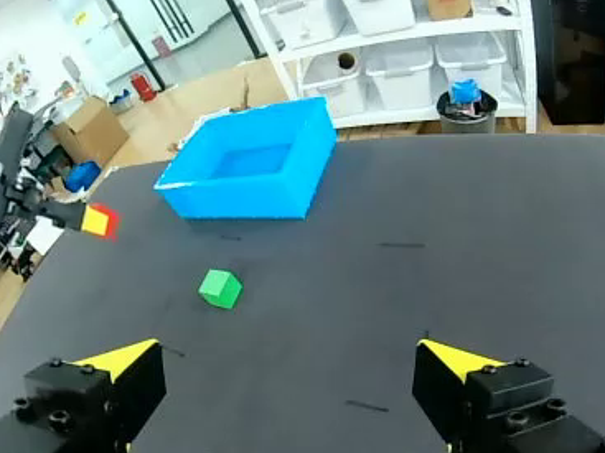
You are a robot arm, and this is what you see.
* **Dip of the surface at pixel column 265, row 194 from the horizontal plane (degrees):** 88
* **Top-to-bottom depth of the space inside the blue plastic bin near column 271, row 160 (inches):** 2.7
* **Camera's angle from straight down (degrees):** 48
